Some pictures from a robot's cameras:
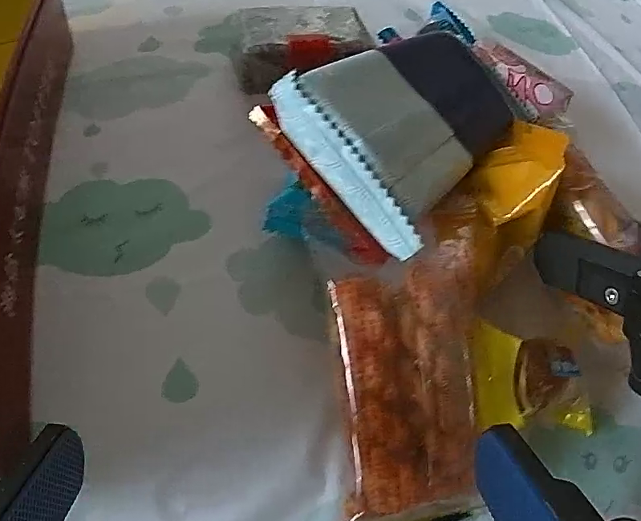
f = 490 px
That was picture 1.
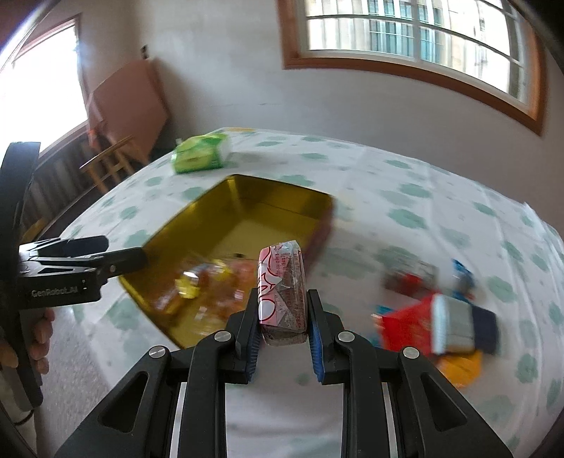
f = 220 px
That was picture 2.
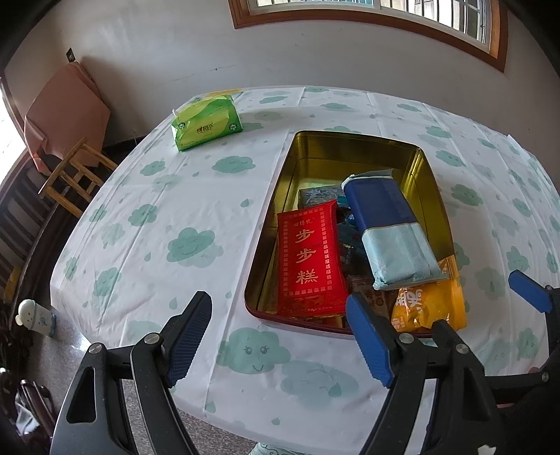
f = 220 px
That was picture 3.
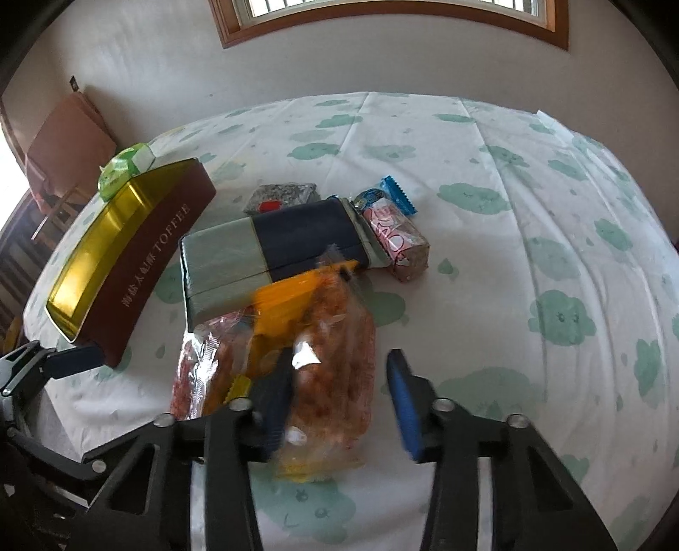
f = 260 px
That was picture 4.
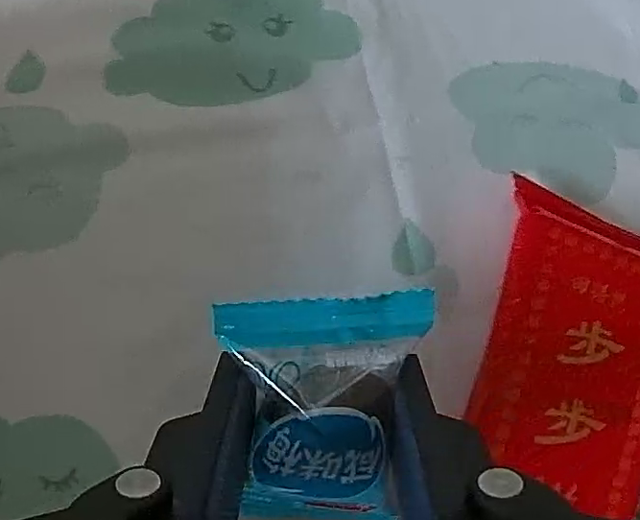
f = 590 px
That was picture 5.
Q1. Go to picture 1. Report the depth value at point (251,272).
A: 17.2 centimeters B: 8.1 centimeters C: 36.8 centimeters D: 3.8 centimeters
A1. A

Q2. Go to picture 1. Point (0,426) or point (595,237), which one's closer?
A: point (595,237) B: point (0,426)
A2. B

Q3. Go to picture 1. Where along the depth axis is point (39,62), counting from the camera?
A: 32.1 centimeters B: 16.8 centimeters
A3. B

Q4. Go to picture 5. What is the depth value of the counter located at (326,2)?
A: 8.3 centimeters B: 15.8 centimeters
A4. B

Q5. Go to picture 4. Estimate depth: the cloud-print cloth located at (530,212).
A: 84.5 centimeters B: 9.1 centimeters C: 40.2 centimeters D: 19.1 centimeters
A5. D

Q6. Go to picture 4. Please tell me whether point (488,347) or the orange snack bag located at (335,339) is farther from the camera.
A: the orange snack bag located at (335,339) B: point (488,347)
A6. B

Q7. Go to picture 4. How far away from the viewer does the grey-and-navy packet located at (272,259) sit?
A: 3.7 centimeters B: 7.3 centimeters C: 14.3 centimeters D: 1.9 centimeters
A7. C

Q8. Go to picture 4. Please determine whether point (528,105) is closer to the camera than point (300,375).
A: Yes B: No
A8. B

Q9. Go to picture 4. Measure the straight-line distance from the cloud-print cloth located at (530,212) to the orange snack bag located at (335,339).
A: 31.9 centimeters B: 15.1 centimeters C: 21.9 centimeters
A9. C

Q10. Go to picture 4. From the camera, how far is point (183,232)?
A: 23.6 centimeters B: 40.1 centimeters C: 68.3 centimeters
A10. A

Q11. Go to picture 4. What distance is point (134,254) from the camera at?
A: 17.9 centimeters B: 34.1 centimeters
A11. A

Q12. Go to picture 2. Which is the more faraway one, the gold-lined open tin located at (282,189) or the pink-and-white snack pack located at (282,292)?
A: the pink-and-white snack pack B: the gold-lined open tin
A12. B

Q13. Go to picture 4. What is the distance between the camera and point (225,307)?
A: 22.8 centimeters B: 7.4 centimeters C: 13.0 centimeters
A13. C

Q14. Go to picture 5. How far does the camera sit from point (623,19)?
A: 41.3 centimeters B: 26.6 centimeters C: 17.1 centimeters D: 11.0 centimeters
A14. C

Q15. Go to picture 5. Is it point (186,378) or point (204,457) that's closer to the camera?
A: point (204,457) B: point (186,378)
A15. A

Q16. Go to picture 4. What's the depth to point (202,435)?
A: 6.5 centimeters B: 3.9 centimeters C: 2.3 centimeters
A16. A

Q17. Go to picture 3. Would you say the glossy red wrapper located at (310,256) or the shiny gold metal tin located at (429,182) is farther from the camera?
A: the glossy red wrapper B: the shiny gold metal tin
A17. B

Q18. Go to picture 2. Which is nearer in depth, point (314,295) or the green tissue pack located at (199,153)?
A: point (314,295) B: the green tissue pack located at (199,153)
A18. A

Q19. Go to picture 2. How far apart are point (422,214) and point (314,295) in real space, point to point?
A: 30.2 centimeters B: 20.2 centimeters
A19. A

